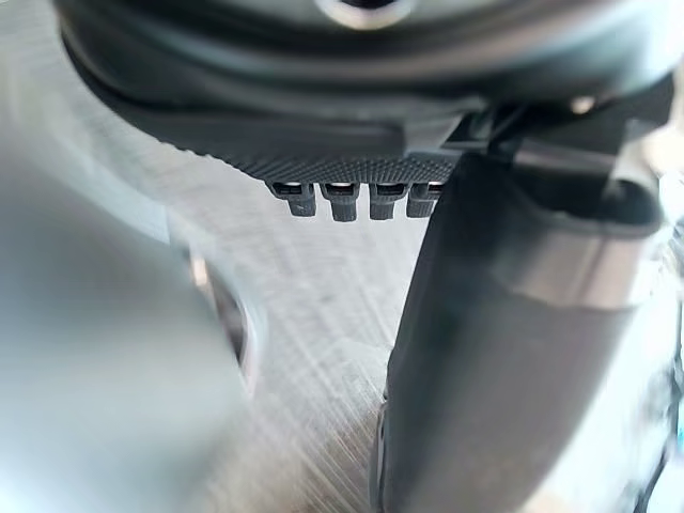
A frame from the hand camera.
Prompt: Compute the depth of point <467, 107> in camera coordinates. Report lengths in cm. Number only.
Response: 4.2

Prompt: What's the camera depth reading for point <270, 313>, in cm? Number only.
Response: 64.3

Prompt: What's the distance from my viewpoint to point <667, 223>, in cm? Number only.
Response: 3.6

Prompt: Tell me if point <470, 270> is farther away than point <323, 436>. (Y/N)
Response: N

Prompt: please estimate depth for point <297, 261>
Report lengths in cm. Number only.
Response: 65.3

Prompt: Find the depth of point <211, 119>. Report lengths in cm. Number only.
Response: 4.6

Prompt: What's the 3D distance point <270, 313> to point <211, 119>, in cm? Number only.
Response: 62.5

